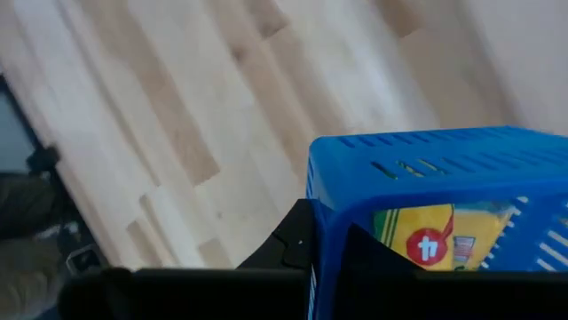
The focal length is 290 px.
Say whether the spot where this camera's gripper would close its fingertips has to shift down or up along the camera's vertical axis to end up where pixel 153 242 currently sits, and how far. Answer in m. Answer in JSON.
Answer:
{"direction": "down", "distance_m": 0.099}

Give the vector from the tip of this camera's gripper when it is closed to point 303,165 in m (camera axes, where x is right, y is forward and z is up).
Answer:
(0.013, 0.255, 0.013)

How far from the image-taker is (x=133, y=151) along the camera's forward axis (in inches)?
16.10

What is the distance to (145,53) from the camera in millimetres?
390

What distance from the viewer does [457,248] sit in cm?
14.0

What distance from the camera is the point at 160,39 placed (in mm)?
384

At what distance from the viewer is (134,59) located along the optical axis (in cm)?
39.4

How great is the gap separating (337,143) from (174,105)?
1.109 ft

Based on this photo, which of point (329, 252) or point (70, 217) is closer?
point (329, 252)

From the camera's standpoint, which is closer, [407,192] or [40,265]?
[407,192]

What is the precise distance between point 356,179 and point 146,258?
1.418ft

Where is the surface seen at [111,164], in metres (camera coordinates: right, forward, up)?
(-0.252, 0.418, -0.004)

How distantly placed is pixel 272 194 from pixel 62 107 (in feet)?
1.119

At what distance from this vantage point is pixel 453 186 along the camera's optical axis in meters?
0.073

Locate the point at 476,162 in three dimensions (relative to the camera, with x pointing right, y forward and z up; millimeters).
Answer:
(58, 87, 0)

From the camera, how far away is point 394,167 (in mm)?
84

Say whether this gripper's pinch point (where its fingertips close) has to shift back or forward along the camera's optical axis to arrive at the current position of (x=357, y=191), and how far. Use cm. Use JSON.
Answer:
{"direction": "back", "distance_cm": 3.7}

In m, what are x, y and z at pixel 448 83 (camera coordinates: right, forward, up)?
(0.186, 0.323, 0.088)

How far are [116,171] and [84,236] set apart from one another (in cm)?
11.6

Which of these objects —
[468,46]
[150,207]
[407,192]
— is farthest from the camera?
[150,207]

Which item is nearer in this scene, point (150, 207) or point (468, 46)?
point (468, 46)

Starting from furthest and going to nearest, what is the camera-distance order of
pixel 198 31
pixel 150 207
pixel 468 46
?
pixel 150 207 > pixel 198 31 > pixel 468 46

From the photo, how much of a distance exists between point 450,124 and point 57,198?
557 mm

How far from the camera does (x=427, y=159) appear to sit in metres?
0.089

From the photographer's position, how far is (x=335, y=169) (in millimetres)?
86

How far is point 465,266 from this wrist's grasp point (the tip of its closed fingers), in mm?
93

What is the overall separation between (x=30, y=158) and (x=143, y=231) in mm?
213
